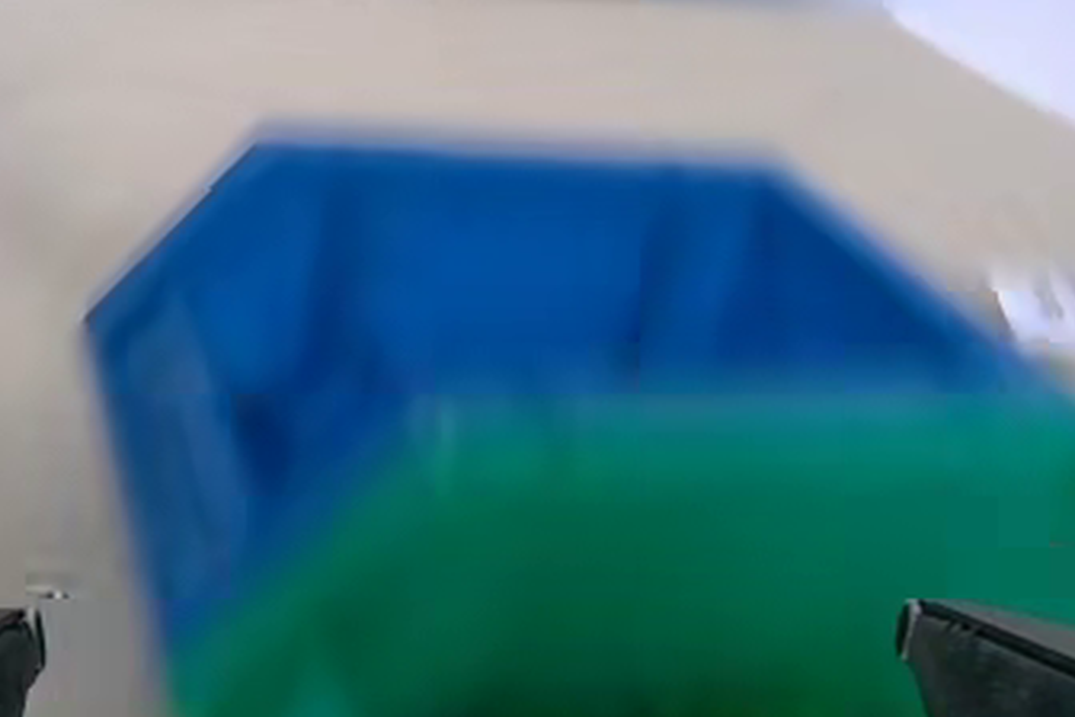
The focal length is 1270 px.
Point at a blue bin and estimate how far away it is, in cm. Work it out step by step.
Pixel: (347, 289)
Edges: (109, 426), (832, 208)
Span in the image = √((832 − 109)² + (426 − 208)²) = 755 px
True span ≈ 17.9 cm
Distance = focal length × true span / span in the image = 1270 × 17.9 / 755 = 30.1 cm
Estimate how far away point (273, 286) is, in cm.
29.4
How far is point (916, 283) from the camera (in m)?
0.279
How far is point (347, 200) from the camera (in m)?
0.288
